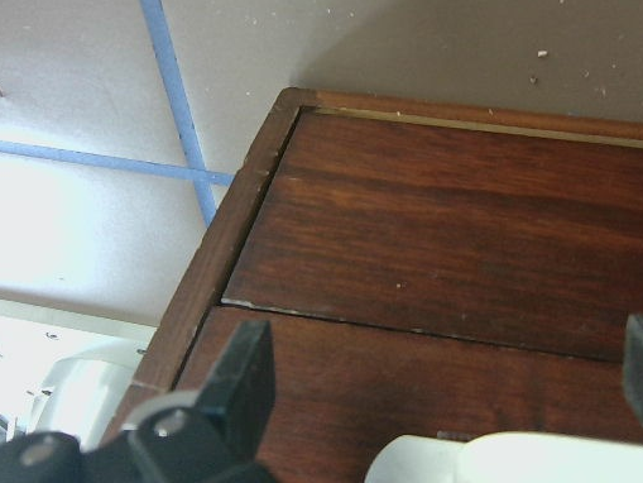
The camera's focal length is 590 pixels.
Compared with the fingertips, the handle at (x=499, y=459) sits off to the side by 14 millimetres to the right.
